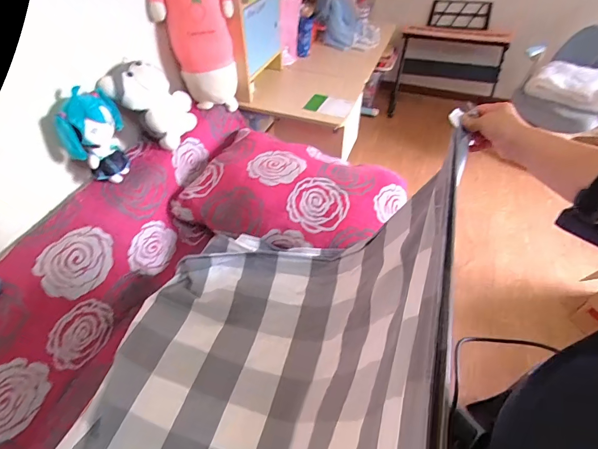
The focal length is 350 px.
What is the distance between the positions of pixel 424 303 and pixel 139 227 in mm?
890

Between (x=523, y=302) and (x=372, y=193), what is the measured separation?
0.943 meters

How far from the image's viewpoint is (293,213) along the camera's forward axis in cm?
107.5

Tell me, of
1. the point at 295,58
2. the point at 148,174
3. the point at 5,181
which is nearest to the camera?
the point at 5,181

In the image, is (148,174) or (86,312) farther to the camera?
(148,174)

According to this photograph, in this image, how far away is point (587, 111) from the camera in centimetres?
185.6

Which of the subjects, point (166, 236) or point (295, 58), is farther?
point (295, 58)

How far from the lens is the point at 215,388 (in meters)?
0.861

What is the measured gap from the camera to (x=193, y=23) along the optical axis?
1194 mm

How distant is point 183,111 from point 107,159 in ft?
1.091

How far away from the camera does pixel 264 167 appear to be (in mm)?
1159

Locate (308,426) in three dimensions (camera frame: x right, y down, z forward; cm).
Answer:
(1.9, 40.2, 69.4)

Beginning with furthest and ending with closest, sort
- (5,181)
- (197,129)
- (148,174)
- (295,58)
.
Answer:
(295,58) > (197,129) > (148,174) > (5,181)

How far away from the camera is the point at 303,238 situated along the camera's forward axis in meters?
1.067

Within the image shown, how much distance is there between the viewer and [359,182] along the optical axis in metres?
1.138

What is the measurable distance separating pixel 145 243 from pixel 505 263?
1606 millimetres

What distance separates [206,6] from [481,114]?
102.2 cm

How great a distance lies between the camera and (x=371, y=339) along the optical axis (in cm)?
66.1

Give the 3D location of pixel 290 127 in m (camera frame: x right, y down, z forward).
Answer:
(-0.035, -0.426, 1.533)

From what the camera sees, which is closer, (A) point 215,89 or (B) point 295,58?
(A) point 215,89

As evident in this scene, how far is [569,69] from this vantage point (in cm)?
184.8

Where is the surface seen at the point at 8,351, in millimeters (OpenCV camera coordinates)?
(-653, 285, 781)

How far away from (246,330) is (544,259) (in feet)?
4.932
